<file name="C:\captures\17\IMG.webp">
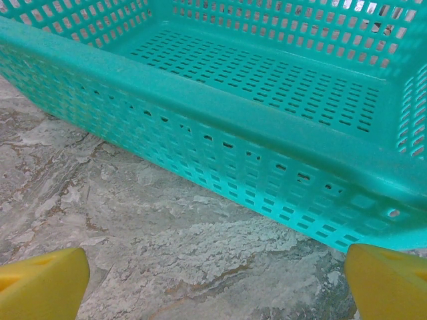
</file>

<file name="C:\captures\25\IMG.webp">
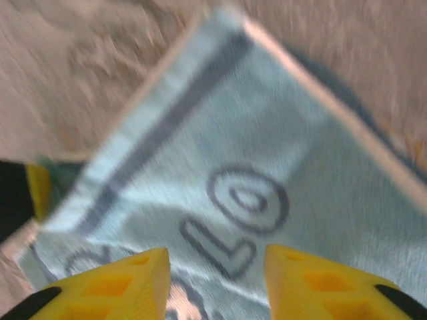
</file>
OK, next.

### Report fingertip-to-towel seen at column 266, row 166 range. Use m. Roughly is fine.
Distance from the claw tips to the towel seen at column 266, row 166 is estimated at 0.06 m.

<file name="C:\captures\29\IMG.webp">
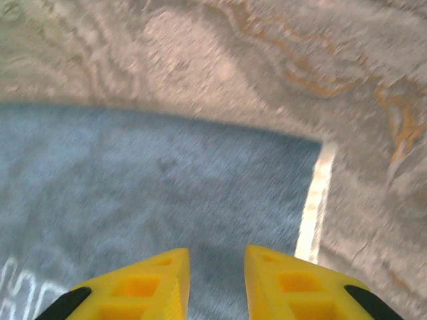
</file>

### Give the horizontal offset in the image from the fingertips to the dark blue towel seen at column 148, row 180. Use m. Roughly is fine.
For the fingers to line up with the dark blue towel seen at column 148, row 180, the hand should shift 0.04 m to the left.

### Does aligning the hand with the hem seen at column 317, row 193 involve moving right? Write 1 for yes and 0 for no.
1

